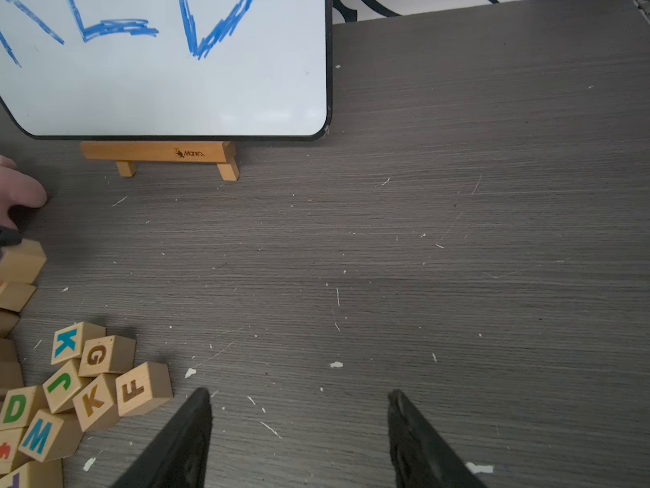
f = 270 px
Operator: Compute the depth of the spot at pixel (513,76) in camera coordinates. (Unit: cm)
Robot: The spot at pixel (513,76) sits about 35.7 cm away.
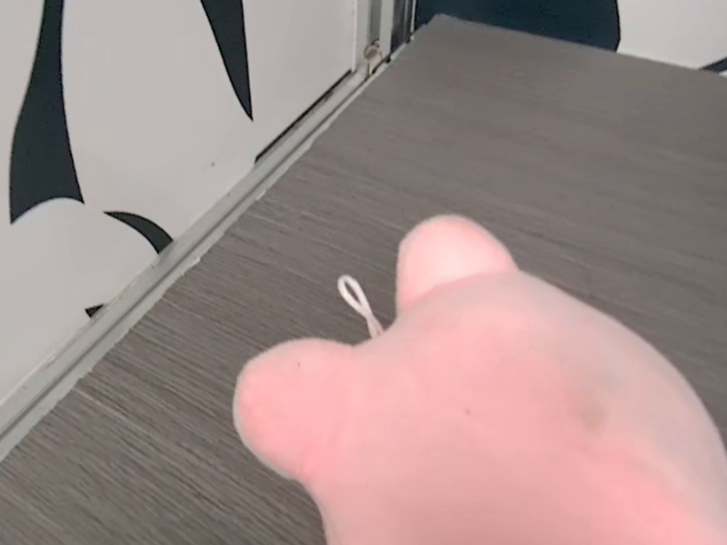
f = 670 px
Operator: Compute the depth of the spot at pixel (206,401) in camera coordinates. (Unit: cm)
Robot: The spot at pixel (206,401) sits about 26.8 cm away.
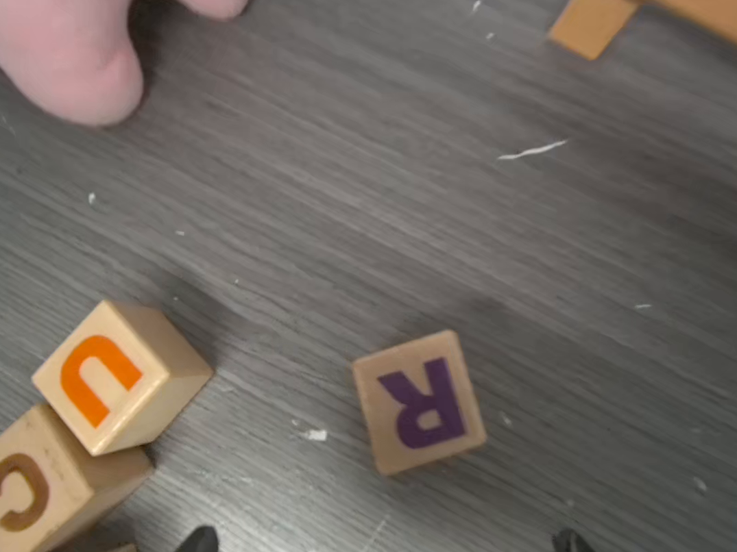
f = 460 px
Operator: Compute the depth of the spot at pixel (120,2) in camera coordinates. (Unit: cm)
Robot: The spot at pixel (120,2) sits about 14.7 cm away.
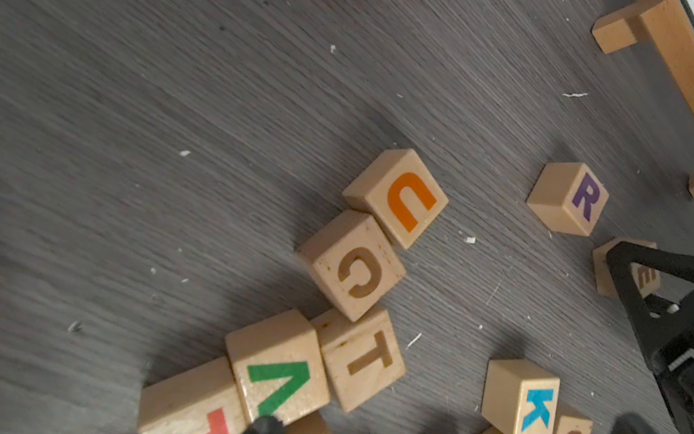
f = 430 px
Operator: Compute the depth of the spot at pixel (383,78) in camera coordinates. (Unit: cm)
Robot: The spot at pixel (383,78) sits about 20.3 cm away.
